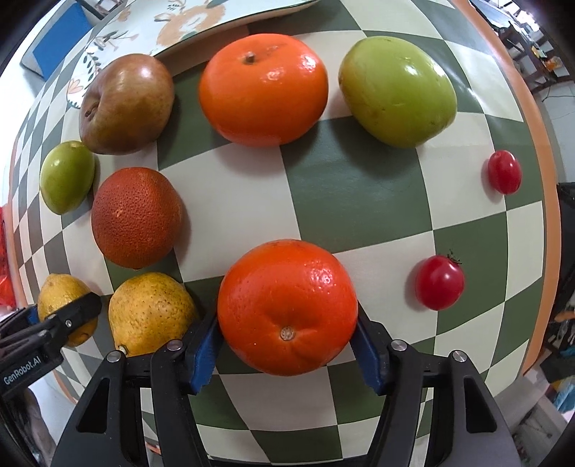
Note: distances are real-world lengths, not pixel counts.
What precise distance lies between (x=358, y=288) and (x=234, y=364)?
139 mm

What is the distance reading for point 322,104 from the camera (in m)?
0.114

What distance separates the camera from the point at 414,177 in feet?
0.493

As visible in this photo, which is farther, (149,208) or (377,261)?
(377,261)

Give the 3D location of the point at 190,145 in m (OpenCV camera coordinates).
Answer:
(-0.081, -0.083, 0.161)

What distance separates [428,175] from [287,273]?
0.485ft

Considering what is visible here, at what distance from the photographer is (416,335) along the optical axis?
169 mm

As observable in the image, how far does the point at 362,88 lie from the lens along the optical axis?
96mm

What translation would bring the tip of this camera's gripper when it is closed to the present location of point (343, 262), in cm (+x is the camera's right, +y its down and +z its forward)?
(4.2, -2.2, 3.6)

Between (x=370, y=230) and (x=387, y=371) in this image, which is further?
(x=370, y=230)

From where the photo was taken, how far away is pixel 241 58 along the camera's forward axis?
9.2 centimetres

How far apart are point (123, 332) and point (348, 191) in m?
0.191

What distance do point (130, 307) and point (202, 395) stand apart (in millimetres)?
159

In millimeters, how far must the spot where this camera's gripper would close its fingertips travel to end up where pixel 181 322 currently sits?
78

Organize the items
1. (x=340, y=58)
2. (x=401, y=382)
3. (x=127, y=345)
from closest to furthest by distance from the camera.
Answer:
(x=401, y=382) < (x=127, y=345) < (x=340, y=58)

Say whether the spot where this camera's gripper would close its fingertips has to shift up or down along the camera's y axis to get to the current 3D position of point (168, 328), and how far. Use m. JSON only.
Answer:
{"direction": "down", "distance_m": 0.022}

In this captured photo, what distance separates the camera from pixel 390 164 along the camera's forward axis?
0.494 feet

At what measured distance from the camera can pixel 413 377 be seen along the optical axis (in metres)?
0.055

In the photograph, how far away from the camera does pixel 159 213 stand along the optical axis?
0.127m

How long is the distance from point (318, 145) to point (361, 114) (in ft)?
0.150

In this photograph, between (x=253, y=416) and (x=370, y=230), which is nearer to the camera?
(x=370, y=230)

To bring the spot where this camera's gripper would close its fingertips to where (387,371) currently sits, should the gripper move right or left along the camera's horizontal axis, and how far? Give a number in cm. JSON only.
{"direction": "right", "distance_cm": 3.5}

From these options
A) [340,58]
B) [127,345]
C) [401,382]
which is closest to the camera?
[401,382]

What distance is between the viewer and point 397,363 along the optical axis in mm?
65

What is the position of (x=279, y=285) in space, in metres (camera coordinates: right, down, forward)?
(-0.003, 0.016, 0.085)

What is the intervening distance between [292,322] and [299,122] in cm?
10.5

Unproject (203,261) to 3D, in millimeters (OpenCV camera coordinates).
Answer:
(-68, 15, 175)
